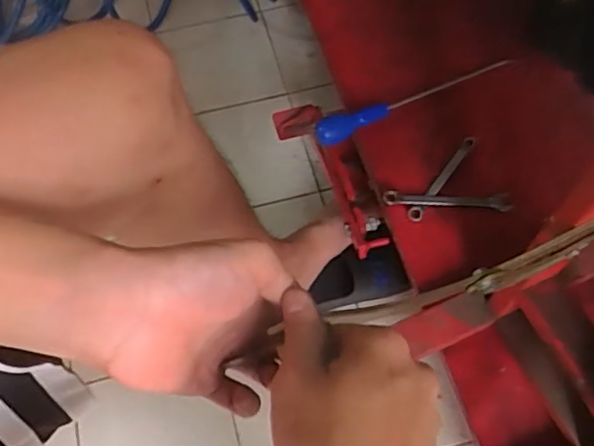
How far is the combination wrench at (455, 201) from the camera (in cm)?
68.0
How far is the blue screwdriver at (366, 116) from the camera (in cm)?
72.6
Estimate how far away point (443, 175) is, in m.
0.684
